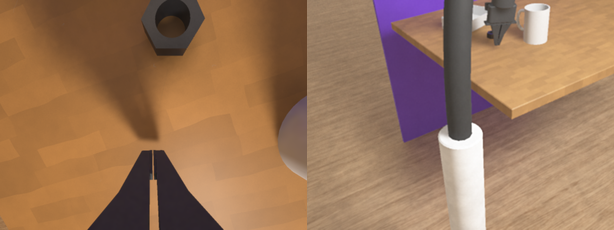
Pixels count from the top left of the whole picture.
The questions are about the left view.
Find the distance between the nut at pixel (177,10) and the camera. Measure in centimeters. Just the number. 8.3
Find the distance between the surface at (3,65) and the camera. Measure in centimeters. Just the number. 10.5
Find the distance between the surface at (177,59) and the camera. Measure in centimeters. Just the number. 9.5
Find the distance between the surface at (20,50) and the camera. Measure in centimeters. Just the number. 10.2
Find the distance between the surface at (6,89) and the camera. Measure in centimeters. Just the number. 10.8
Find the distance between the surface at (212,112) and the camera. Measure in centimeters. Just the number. 10.0
